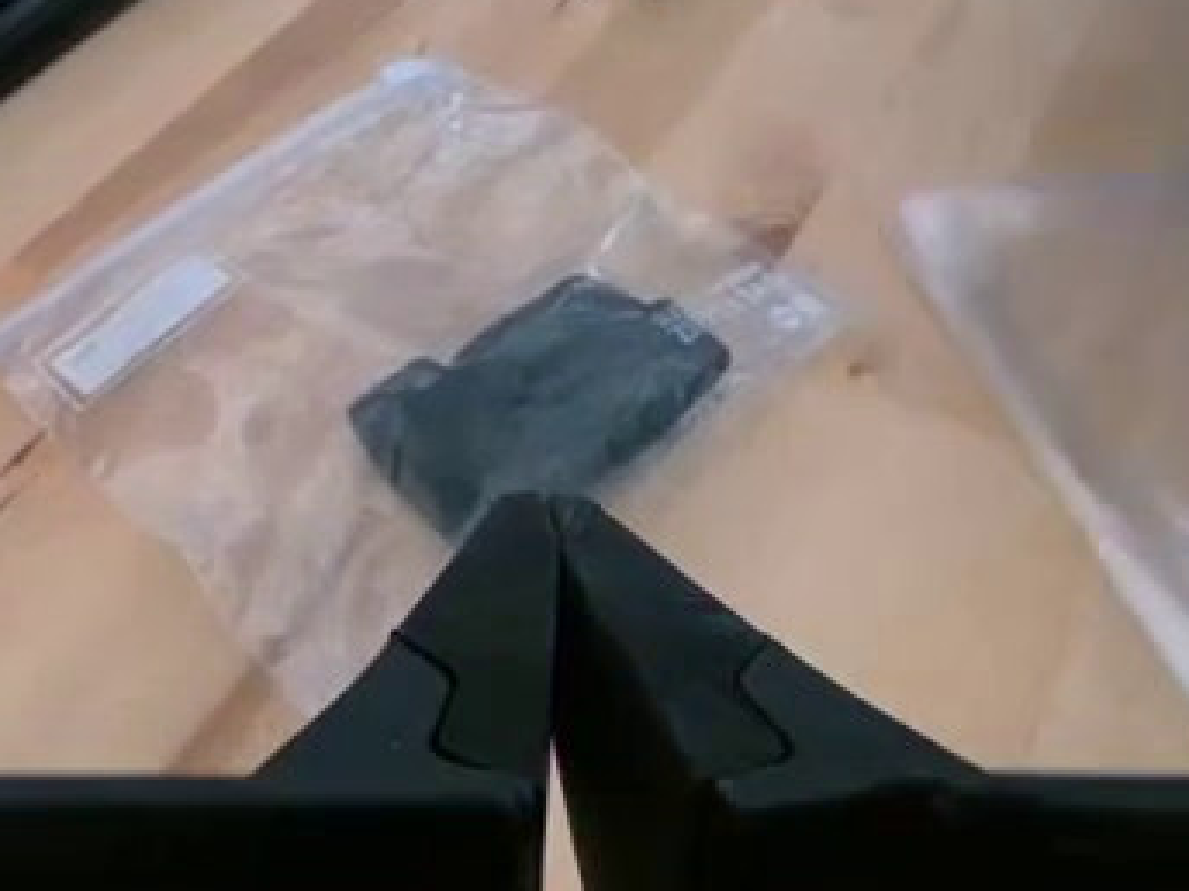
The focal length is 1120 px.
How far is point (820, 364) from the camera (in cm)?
26.8
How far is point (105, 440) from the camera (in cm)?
26.1
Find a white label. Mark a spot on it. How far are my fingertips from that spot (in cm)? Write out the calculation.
Where the fingertips would meet: pixel (548, 559), depth ≈ 11.0 cm
White label: pixel (84, 364), depth ≈ 27.6 cm
Forward = object depth - fingertip depth = 27.6 - 11.0 = 16.6 cm
Right of the fingertips ≈ -9.9 cm
Down from the fingertips ≈ -1.9 cm
Straight-line distance = √(forward² + right² + down²) = √(16.6² + (-9.9)² + (-1.9)²) = 19.4 cm
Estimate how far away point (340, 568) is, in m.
0.239
